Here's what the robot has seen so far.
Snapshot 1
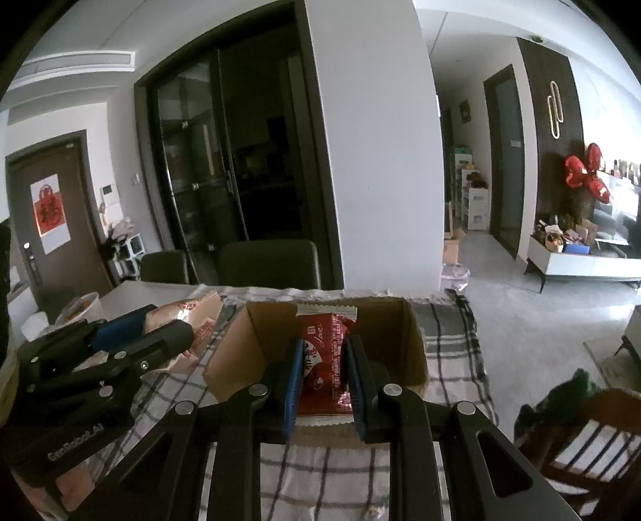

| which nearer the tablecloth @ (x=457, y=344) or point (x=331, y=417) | point (x=331, y=417) |
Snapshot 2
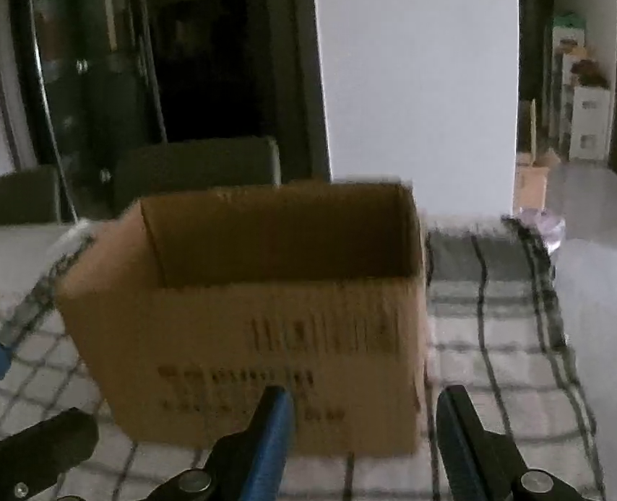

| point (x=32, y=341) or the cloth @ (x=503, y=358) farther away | point (x=32, y=341) |
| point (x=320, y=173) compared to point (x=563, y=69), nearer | point (x=320, y=173) |
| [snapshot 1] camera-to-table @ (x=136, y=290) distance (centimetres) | 84 |
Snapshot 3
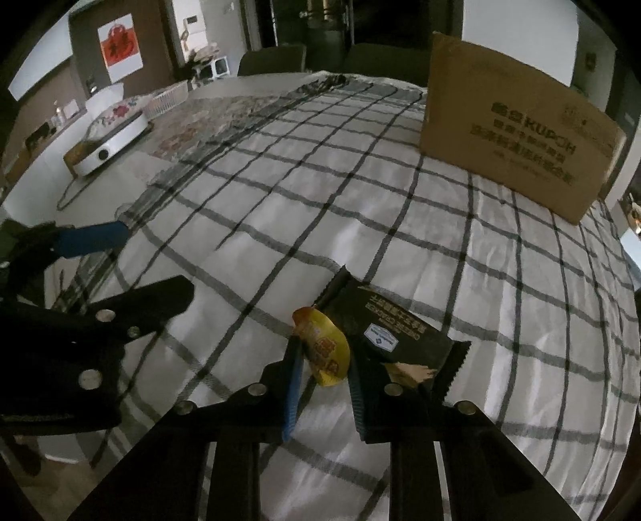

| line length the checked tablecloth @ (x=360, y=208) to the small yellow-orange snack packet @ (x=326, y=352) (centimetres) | 13 |
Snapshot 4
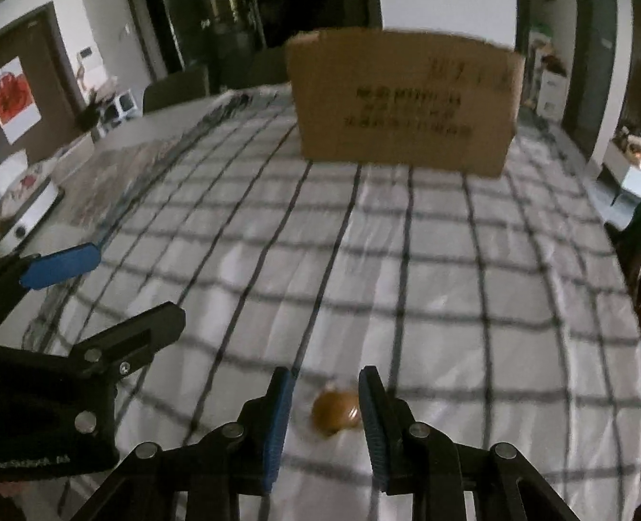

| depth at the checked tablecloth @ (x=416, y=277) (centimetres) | 21 |
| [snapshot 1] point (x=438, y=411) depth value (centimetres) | 6 |
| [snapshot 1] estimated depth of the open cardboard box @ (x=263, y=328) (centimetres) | 36 |
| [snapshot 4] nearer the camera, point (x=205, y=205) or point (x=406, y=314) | point (x=406, y=314) |
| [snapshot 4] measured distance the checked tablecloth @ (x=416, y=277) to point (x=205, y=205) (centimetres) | 24 |
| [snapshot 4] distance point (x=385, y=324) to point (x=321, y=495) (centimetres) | 11 |
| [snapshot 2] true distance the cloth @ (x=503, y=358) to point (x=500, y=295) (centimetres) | 10 |
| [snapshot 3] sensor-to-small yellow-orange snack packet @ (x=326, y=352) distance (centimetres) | 10 |
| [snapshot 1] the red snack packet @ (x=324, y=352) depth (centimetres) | 11 |
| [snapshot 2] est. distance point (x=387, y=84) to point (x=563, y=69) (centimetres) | 260 |
